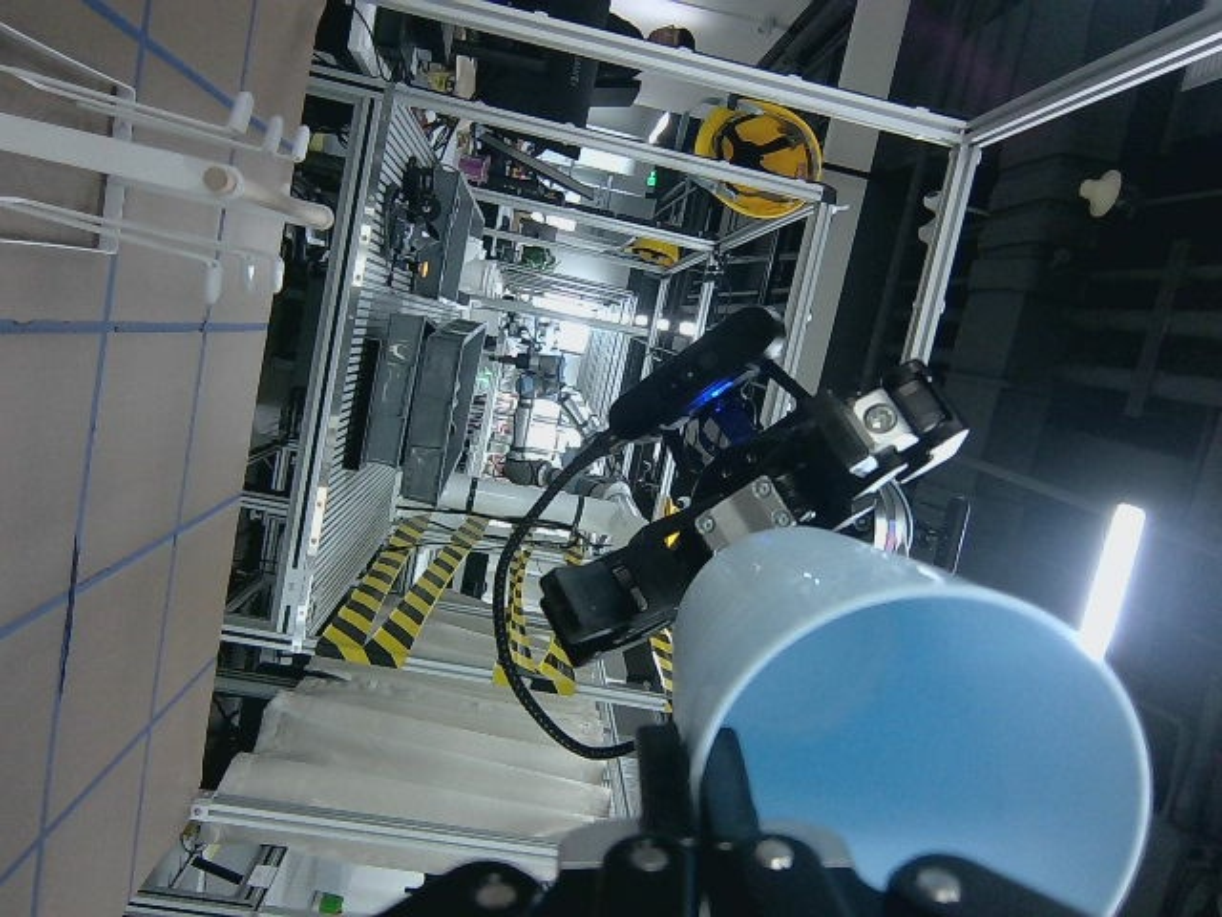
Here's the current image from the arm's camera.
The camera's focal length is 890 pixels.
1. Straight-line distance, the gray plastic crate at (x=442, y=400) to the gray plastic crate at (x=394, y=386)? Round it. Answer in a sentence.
The distance is about 4 inches.
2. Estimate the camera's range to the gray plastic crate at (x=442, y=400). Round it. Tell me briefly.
Close to 79 inches.
